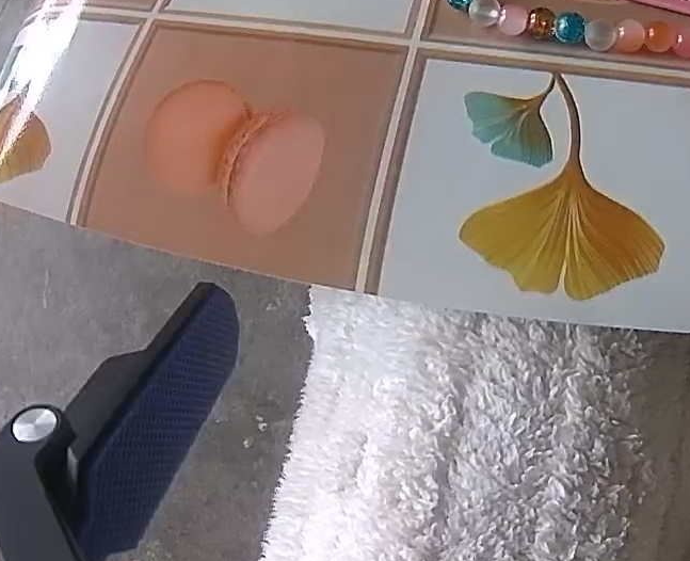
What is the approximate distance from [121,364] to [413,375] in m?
0.10

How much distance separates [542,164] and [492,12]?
0.05 metres

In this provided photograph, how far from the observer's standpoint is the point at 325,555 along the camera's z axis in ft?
0.62

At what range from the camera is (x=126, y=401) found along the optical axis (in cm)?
8.9

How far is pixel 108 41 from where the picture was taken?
0.22m

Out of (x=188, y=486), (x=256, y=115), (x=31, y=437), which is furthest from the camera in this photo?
(x=188, y=486)

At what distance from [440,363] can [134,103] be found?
0.426ft

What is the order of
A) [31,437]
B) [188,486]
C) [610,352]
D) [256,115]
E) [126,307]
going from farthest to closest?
[126,307], [188,486], [256,115], [610,352], [31,437]

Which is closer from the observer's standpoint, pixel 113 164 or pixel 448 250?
pixel 448 250

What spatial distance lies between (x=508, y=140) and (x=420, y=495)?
4.16 inches

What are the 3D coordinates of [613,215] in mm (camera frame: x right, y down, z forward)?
(73, -16, 168)

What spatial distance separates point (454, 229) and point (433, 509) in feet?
0.26

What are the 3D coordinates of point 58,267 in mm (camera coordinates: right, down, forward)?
(-365, 3, 778)

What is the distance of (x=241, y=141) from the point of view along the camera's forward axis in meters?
0.20

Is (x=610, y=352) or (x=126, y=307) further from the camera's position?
(x=126, y=307)

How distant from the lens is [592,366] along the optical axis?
171 millimetres

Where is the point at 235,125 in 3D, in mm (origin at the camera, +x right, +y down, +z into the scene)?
(-35, -47, 201)

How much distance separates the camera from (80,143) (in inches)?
8.26

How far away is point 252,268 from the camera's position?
0.612 feet

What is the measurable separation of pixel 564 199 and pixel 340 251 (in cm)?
6.4

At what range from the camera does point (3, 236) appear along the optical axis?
0.81 meters

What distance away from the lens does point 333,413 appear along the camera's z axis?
0.20 m

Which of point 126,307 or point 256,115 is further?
point 126,307
